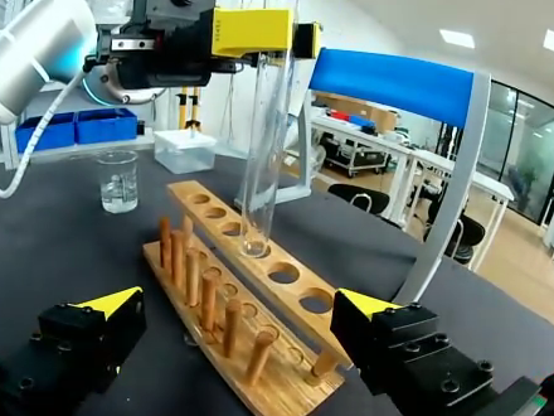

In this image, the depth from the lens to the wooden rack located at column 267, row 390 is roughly 6 in.
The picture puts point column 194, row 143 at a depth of 20 in.
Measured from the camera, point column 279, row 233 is 15 in away.
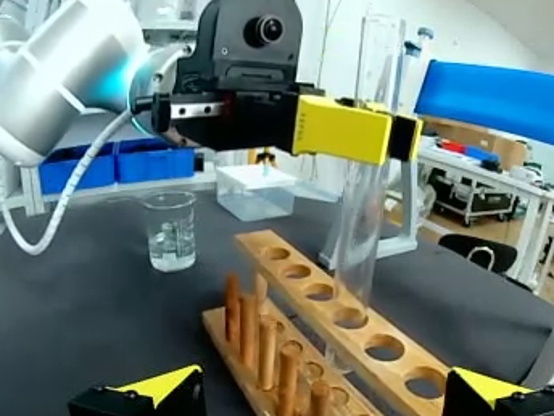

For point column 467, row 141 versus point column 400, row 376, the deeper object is point column 467, row 141.
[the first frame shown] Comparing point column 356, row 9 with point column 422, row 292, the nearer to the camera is point column 422, row 292.
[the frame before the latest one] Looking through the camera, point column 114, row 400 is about 5 in away.
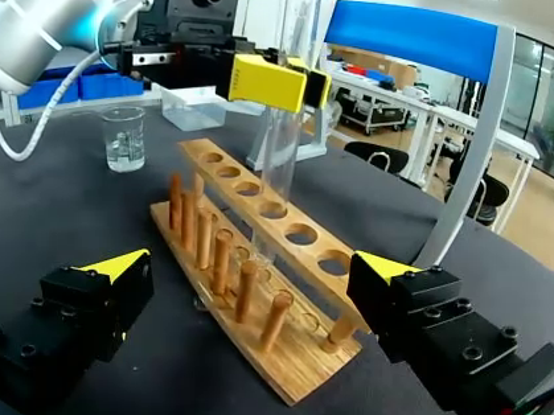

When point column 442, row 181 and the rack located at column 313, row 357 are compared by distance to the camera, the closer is the rack located at column 313, row 357.
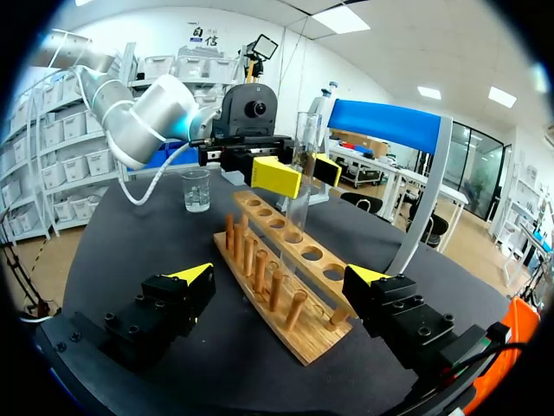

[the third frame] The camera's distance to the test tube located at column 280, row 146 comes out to 6 in.
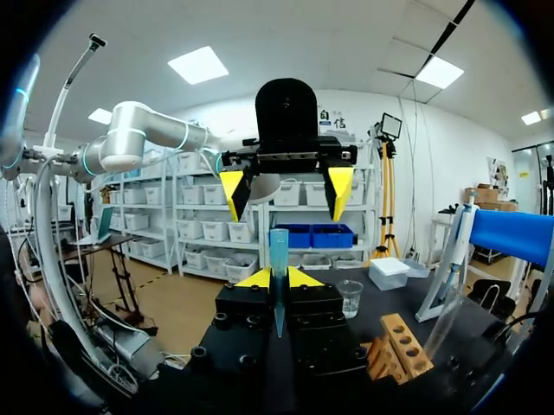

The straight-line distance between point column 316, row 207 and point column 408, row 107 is 90 in.
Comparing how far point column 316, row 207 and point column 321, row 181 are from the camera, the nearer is point column 316, row 207.
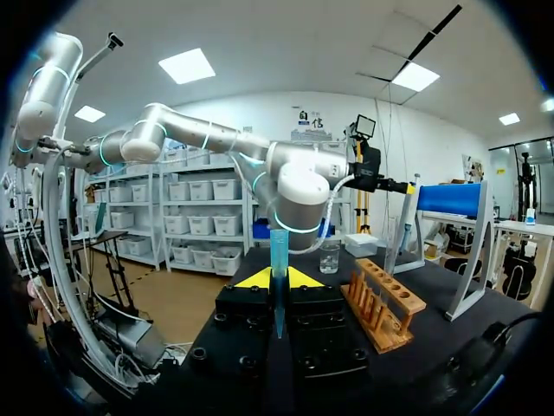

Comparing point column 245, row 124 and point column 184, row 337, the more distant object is point column 245, row 124.
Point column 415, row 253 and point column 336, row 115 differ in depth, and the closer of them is point column 415, row 253.
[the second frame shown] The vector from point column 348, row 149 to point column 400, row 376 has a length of 4 in.
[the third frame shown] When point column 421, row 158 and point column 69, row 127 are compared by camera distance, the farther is point column 421, row 158.
